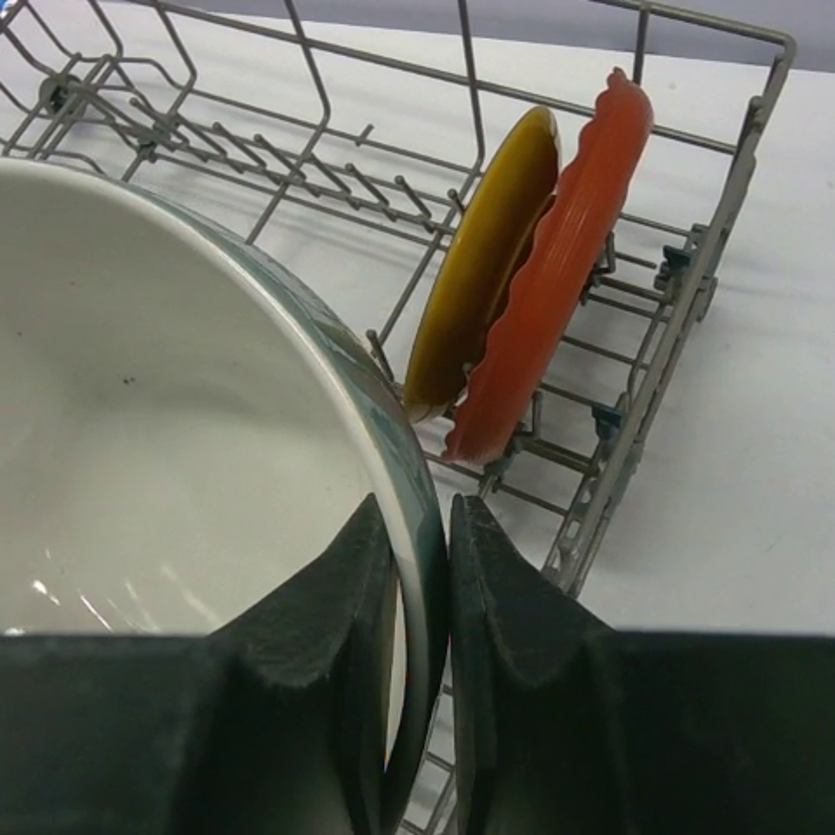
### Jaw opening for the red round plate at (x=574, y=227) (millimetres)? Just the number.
20

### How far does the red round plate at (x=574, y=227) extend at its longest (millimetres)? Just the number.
145

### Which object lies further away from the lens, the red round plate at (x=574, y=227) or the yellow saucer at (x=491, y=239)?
yellow saucer

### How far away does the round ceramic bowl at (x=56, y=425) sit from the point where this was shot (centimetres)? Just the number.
17.9

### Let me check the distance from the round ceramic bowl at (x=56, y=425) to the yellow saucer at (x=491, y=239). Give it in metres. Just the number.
0.164

